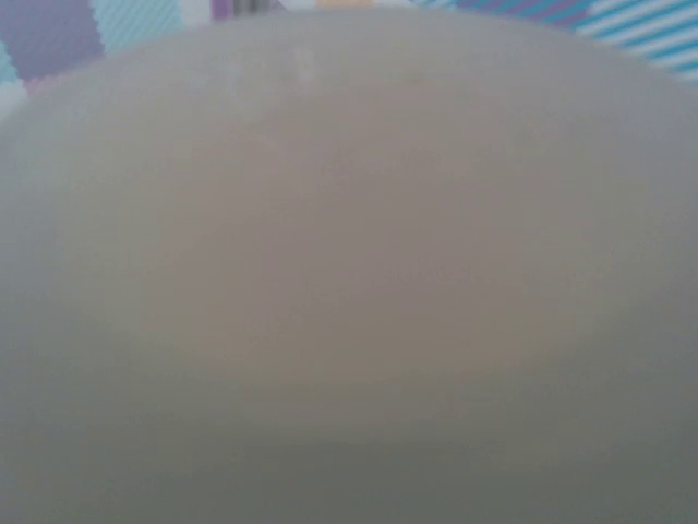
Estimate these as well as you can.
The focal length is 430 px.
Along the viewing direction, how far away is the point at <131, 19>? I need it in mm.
About 463 millimeters.
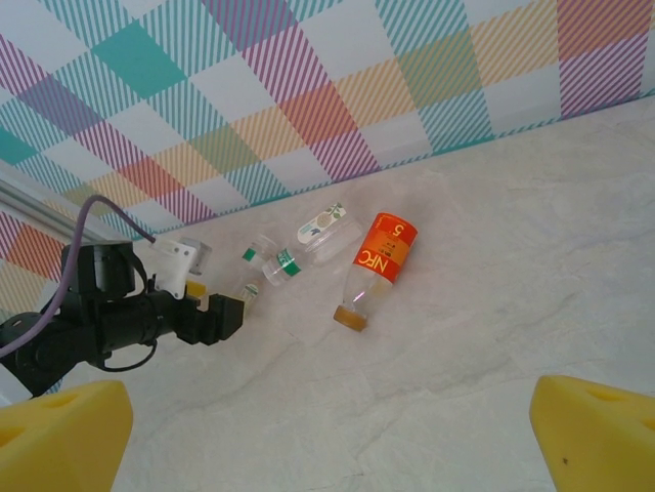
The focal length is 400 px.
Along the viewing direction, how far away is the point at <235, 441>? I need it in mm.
About 524 millimeters.
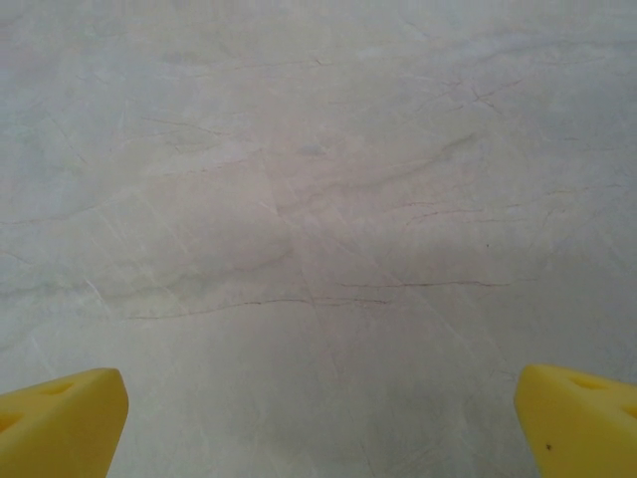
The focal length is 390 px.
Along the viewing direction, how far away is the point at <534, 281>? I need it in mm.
About 144 millimeters.
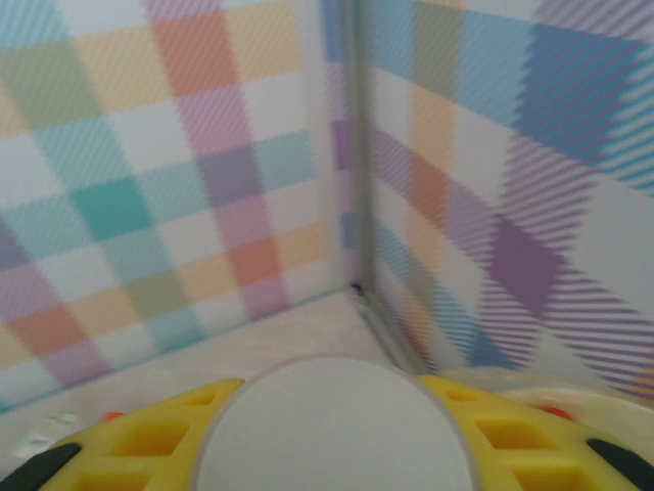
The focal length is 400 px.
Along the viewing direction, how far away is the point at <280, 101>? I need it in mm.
About 579 millimeters.
